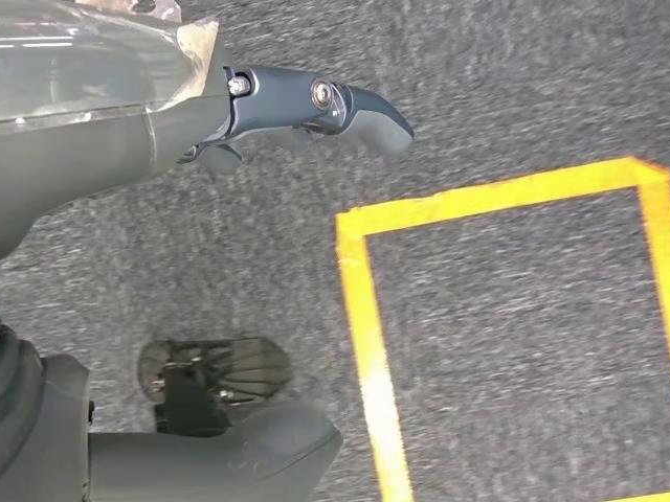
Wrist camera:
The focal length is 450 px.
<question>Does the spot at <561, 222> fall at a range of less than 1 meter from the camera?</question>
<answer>yes</answer>
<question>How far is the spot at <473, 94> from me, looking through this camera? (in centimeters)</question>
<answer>The distance from the camera to the spot at <473, 94> is 59.0 centimeters.</answer>
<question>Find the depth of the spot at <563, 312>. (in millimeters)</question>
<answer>The distance from the camera to the spot at <563, 312> is 599 millimeters.</answer>
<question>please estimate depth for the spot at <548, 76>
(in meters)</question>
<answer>The distance from the camera to the spot at <548, 76> is 0.590 meters.</answer>
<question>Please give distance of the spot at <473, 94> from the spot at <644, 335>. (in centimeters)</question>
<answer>The distance from the spot at <473, 94> to the spot at <644, 335> is 37.5 centimeters.</answer>
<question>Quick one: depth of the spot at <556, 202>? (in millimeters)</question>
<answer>The spot at <556, 202> has a depth from the camera of 591 millimeters.</answer>
